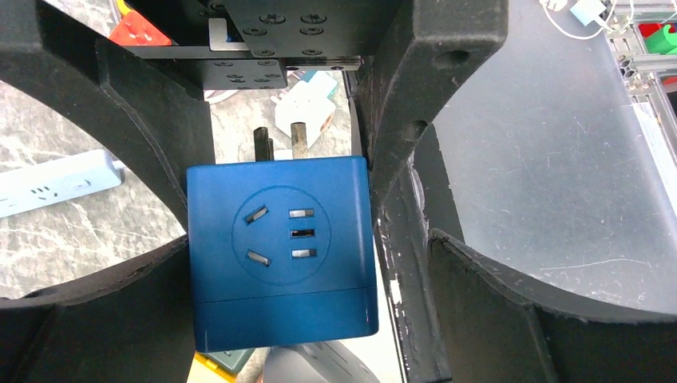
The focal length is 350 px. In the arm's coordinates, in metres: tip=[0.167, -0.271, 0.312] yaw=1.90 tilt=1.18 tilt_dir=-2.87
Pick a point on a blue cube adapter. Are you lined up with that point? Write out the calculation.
Blue cube adapter: at (280, 255)
Going straight down, the gripper lands at: (323, 234)
Error right in the picture ≈ -0.017 m
Error up in the picture ≈ -0.014 m
Picture right, in the arm's axes = (cos(yaw), sin(yaw)) = (cos(1.90), sin(1.90)) = (-0.323, 0.946)
Picture up, in the arm's axes = (-sin(yaw), cos(yaw)) = (-0.946, -0.323)
Move = error right · picture right + error up · picture up = -0.017 · (-0.323, 0.946) + (-0.014) · (-0.946, -0.323) = (0.019, -0.012) m
Goal = tip + move = (0.167, -0.271) + (0.019, -0.012) = (0.186, -0.283) m
Length of the move = √(0.019² + (-0.012)²) = 0.022 m
Lined up (within 0.02 m)? 0.022 ≥ 0.02, so no
